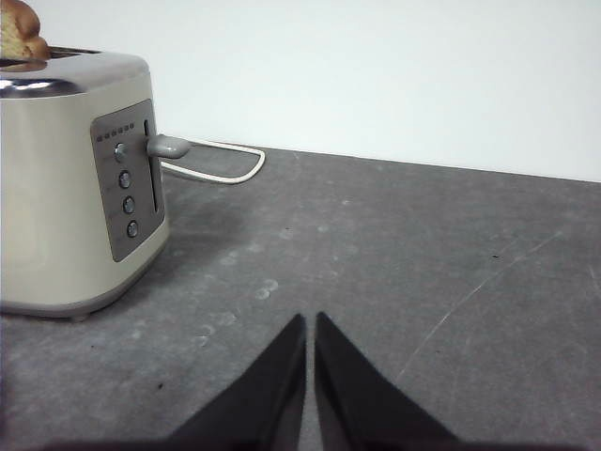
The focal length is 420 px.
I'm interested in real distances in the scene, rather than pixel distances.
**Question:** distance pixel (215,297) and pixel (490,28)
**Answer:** 0.548 meters.

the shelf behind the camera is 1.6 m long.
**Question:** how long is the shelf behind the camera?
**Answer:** 1.6 m

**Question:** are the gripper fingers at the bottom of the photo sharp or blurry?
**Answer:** they look dark and blurry compared with the rest of the scene.

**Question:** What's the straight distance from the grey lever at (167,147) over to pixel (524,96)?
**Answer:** 0.555 meters.

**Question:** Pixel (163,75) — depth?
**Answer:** 0.738 meters.

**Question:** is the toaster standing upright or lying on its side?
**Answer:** standing upright

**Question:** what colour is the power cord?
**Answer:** white

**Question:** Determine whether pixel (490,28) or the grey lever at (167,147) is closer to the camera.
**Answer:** The grey lever at (167,147).

